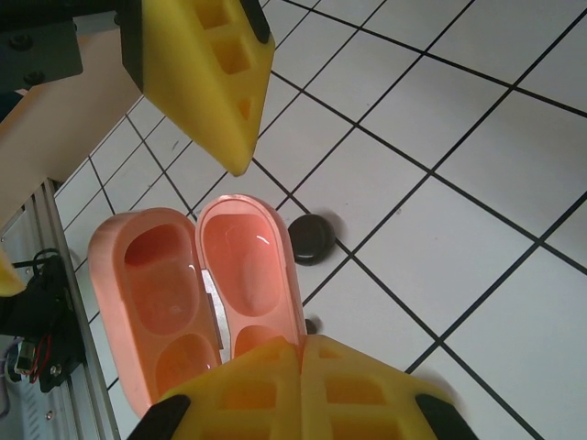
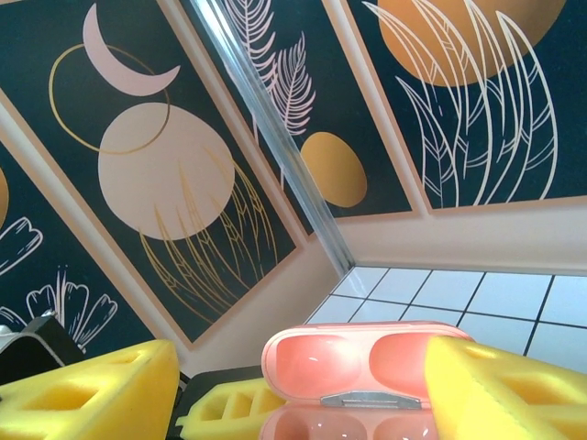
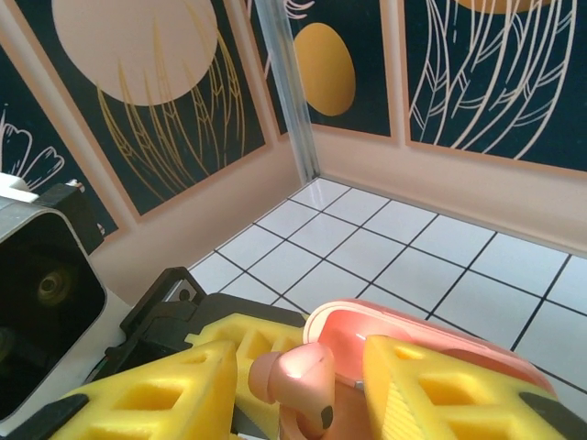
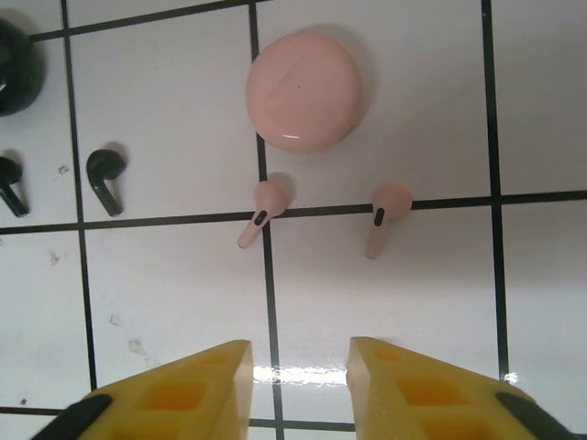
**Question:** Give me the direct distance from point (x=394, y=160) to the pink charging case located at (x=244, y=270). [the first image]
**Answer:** 280 mm.

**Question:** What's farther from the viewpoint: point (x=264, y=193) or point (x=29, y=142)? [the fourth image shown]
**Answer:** Point (x=29, y=142).

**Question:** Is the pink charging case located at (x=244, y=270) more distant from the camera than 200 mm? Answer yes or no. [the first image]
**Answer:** No.

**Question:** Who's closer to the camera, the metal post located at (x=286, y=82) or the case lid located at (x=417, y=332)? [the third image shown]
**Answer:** The case lid.

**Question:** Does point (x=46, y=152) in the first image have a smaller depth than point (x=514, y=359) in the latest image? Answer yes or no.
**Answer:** No.

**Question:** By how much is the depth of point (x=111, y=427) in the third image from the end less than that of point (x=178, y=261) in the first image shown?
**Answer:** 34 mm.

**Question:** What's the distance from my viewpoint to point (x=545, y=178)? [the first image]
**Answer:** 269 mm.

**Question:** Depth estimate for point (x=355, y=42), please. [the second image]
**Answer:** 578 mm.

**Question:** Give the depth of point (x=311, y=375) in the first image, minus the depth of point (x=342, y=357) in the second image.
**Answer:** -34 mm.

